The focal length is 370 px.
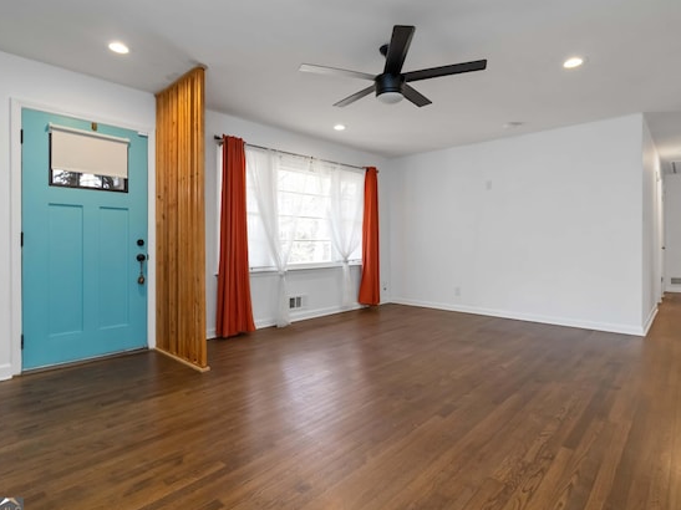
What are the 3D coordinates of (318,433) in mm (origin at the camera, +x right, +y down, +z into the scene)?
(-135, 1076, 2234)

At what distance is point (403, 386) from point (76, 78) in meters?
4.03

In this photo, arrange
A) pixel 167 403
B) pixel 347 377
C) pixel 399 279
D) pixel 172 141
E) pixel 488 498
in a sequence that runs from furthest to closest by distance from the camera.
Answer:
pixel 399 279 > pixel 172 141 > pixel 347 377 > pixel 167 403 > pixel 488 498

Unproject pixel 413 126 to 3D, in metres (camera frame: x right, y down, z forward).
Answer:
(0.98, -1.72, 5.00)

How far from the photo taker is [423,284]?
6644 millimetres

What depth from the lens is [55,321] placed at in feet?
11.1

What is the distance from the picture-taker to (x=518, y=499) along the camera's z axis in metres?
1.65

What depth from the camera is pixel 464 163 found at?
6077 millimetres

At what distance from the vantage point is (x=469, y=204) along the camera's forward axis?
19.8 ft

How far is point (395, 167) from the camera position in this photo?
23.1 ft

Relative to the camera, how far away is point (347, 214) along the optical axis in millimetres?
6220

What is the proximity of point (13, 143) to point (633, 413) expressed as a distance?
517 centimetres

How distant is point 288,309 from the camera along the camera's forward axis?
17.1ft

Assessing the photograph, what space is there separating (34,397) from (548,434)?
11.6 ft

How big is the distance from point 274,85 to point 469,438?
3.47m

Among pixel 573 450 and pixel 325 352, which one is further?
pixel 325 352

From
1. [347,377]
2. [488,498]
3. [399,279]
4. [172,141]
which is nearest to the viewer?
[488,498]

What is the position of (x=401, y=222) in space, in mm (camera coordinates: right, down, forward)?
(1140, -614, 6957)

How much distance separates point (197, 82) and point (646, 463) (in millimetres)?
4159

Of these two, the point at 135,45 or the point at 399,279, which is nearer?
the point at 135,45

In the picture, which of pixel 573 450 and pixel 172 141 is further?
pixel 172 141

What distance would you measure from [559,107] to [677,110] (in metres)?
1.36

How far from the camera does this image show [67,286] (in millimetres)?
3462
